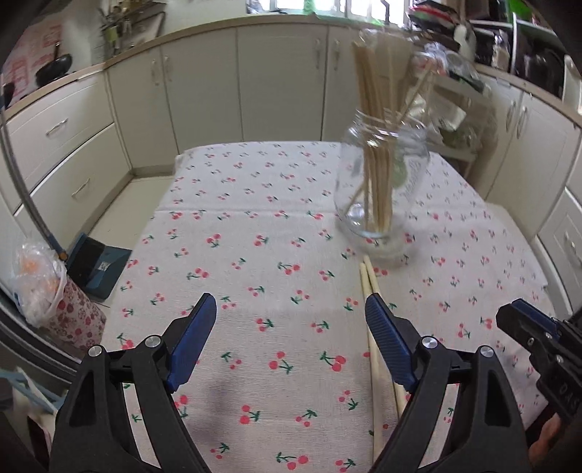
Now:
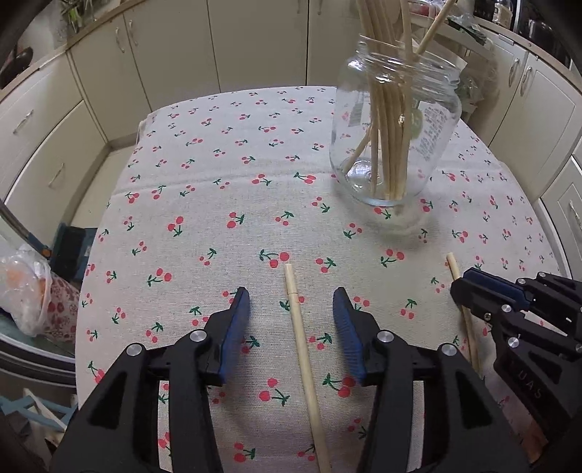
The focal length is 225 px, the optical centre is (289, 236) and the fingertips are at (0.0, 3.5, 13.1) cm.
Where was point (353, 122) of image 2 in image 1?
[354, 173]
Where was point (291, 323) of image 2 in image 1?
[298, 312]
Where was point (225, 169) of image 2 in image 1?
[254, 204]
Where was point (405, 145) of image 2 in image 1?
[389, 191]
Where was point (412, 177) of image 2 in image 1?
[398, 216]
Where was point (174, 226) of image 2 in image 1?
[212, 240]
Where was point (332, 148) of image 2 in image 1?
[336, 194]
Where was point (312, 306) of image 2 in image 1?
[314, 302]
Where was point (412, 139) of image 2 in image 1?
[399, 186]
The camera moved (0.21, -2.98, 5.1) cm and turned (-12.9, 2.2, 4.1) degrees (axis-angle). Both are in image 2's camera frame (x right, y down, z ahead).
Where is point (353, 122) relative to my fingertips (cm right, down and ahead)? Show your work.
In image 1: (354, 173)
Lens distortion: too large to triangulate
Depth by eye ≈ 13.1 cm
Right of the camera ≈ 4.3 cm
Down from the camera ≈ -7.6 cm
From the fingertips = (right, down, depth) − fingertips = (4.3, -7.6, 13.1) − (0.0, 3.5, 13.1) = (4.3, -11.1, 0.0) cm
Between the fingers? no
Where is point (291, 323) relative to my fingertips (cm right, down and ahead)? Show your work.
In image 1: (298, 312)
Lens distortion: small
Corrected for the turn = (298, 312) rotated by (12.9, -2.2, -4.1) degrees = (292, 258)
Shift in y = 258 − 323 = -65 px
Pixels from centre = 258 − 236 = 22 px
Depth = (focal length × move down − pixels from centre × move ahead) ÷ shift = (225 × (-2.98) − 22 × 5.1) ÷ (-65) = (-670.5 − 112.2) ÷ (-65) = -782.7 ÷ (-65) = 12.0 cm
Right of the camera ≈ 0.1 cm
Down from the camera ≈ 4.9 cm
From the fingertips = (right, down, depth) − fingertips = (0.1, 4.9, 12.0) − (0.0, 3.5, 13.1) = (0.1, 1.4, -1.1) cm
Between the fingers? maybe
